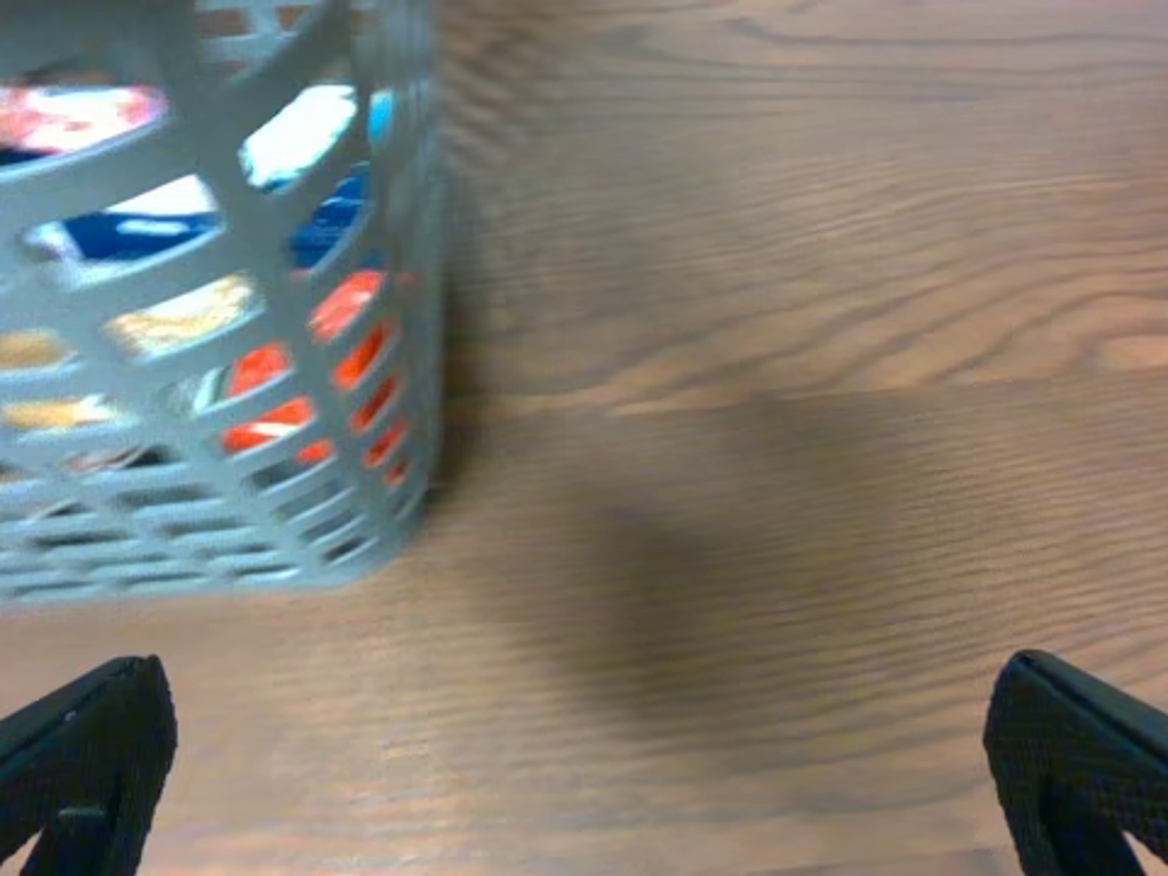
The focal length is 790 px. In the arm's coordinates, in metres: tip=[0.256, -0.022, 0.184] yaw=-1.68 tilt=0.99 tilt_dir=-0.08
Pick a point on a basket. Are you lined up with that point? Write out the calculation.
Basket: at (66, 451)
Where the gripper would land, going straight down: (598, 855)
Offset right in the picture ≈ -0.111 m
Offset up in the picture ≈ 0.064 m
Picture right, in the arm's axes = (cos(yaw), sin(yaw)) = (cos(-1.68), sin(-1.68)) = (-0.109, -0.994)
Picture up, in the arm's axes = (-sin(yaw), cos(yaw)) = (0.994, -0.109)
Move = offset right * picture right + offset up * picture up = -0.111 * (-0.109, -0.994) + 0.064 * (0.994, -0.109) = (0.076, 0.103) m
New position = tip + move = (0.256, -0.022) + (0.076, 0.103) = (0.332, 0.081) m
Distance to move = sqrt(0.076^2 + 0.103^2) = 0.128 m
Lined up (within 0.02 m)? 0.128 >= 0.02, so no
